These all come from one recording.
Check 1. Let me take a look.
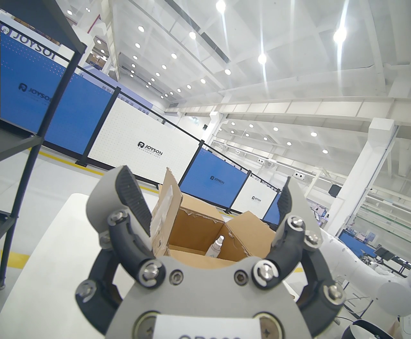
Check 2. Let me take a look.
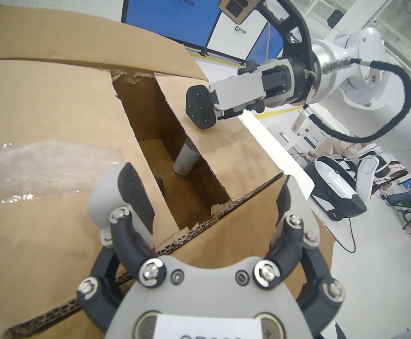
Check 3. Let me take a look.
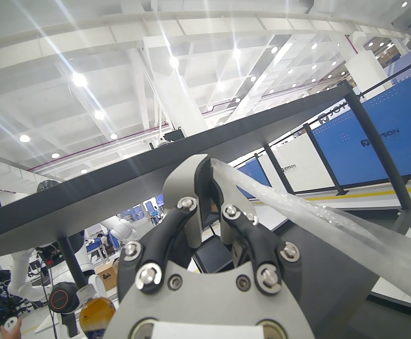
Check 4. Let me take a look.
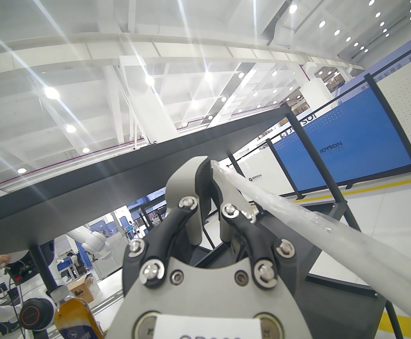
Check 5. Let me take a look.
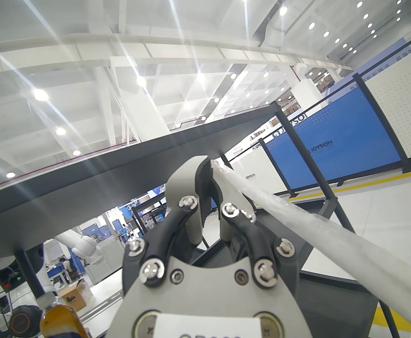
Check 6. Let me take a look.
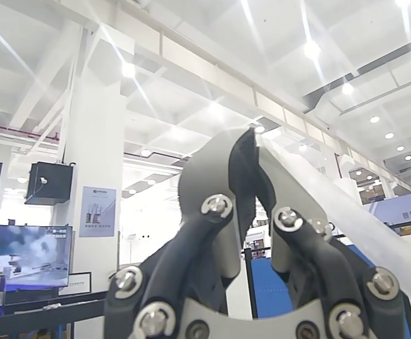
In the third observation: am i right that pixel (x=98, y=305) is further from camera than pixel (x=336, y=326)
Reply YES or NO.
YES
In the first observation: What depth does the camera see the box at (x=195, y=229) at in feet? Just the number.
2.0
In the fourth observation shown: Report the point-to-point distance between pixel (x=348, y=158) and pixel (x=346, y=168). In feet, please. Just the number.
0.5
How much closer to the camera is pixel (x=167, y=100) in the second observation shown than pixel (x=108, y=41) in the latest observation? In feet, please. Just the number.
15.7
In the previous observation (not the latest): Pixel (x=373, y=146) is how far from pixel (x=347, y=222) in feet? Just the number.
6.3
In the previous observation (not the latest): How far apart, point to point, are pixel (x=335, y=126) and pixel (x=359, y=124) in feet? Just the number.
0.8
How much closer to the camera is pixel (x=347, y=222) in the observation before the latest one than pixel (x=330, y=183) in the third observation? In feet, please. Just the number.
6.2
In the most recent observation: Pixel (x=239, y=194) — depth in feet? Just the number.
0.3
